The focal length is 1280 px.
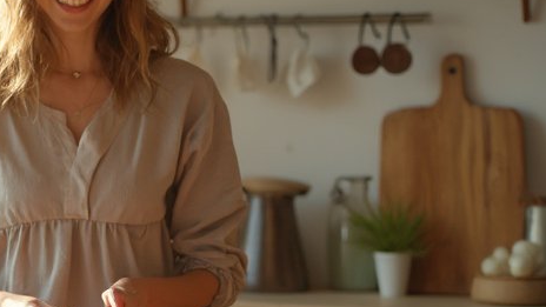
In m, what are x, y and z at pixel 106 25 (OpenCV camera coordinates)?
(-0.28, -0.21, 2.12)

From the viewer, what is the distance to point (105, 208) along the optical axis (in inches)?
78.2

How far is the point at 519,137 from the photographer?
11.8 feet

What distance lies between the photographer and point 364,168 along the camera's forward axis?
12.3 ft

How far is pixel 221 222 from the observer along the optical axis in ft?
6.75

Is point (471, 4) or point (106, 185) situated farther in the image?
point (471, 4)

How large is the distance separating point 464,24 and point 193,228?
1833 millimetres

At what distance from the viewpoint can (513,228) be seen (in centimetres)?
362

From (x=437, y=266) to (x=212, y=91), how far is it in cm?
170

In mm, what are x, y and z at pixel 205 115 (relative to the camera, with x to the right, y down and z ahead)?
(-110, -61, 2070)

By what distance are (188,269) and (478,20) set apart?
1.88m

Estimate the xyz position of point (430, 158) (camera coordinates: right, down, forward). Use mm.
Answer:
(444, 13, 3662)

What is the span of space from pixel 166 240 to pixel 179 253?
0.03m

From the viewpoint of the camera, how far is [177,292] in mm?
1951

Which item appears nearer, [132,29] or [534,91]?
[132,29]

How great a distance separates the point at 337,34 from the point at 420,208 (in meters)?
0.56

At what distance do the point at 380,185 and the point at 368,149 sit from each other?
0.38 feet

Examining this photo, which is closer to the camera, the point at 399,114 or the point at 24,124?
the point at 24,124

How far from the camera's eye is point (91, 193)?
78.4 inches

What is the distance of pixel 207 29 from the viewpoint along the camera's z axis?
381 cm

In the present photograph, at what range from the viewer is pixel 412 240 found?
11.6ft
